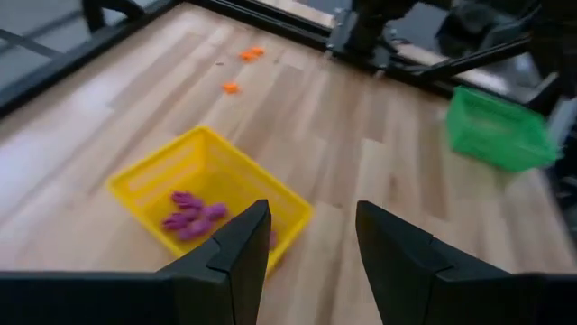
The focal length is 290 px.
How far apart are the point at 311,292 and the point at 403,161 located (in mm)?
248

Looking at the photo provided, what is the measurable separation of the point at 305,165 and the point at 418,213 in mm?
161

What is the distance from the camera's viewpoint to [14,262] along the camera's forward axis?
0.245 m

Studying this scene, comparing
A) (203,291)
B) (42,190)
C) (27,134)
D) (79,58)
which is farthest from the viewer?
(79,58)

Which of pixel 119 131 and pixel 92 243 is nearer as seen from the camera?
pixel 92 243

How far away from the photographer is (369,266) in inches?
3.63

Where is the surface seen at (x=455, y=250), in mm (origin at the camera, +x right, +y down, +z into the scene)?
(39, 20, 68)

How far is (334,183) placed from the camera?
0.379 meters

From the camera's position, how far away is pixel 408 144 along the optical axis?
1.523 feet

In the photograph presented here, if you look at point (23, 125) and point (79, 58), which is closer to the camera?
point (23, 125)

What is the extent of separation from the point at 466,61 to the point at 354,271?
0.449m

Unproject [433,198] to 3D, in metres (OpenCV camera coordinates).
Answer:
(0.198, 0.046, 0.403)

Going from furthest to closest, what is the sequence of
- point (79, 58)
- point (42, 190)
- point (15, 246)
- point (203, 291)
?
point (79, 58)
point (42, 190)
point (15, 246)
point (203, 291)

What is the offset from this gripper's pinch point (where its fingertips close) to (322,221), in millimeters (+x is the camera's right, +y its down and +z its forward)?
(27, 47, 230)

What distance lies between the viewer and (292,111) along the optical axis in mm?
449

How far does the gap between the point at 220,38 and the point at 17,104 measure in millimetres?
315

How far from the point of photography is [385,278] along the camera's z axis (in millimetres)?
81

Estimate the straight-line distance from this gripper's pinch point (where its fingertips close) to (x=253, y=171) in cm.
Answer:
19.4

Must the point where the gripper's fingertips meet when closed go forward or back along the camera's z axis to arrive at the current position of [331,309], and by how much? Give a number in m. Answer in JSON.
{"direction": "forward", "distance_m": 0.170}

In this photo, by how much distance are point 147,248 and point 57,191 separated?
0.112 metres

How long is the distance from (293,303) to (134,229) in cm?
17.0

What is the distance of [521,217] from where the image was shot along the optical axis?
1.374ft

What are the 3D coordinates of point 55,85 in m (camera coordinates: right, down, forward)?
(-0.303, -0.102, 0.372)

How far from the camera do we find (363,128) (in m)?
0.463

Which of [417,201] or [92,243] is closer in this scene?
[92,243]

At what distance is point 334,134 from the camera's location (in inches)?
17.28

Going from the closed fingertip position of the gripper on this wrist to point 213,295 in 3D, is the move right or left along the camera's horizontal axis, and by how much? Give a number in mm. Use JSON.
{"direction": "left", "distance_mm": 22}
